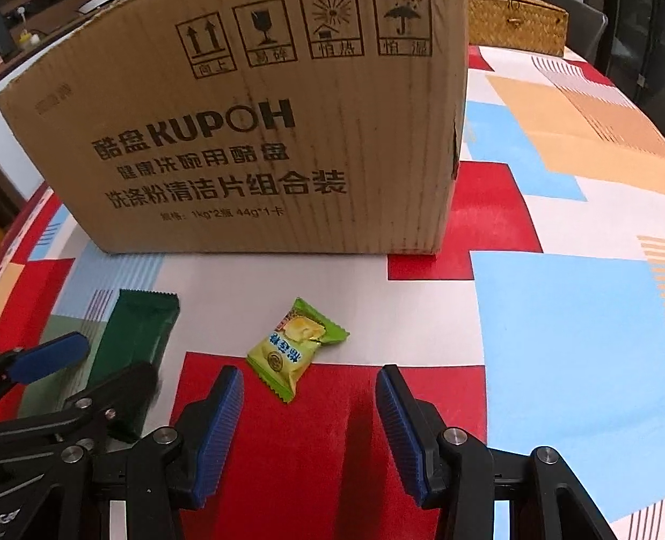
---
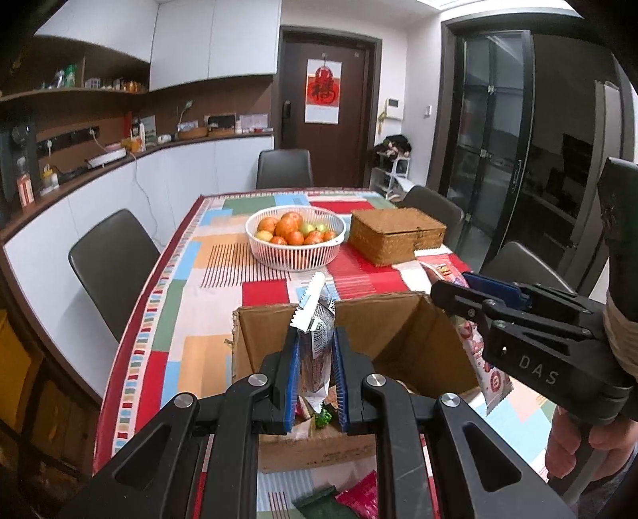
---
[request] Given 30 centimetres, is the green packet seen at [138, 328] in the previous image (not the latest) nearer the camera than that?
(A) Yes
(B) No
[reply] A
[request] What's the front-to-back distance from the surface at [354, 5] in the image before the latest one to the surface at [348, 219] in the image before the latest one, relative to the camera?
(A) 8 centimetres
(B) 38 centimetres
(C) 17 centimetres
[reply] A
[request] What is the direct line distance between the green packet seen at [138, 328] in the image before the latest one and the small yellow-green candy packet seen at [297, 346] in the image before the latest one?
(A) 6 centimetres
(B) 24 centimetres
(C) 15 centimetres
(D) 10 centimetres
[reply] D
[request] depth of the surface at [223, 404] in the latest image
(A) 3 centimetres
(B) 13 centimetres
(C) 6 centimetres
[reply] C
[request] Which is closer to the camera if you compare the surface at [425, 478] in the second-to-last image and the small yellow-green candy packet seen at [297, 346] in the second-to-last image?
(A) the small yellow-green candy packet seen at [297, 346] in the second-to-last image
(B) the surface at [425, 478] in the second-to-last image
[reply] B
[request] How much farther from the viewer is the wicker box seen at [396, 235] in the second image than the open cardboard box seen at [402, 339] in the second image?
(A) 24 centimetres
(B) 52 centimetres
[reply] A
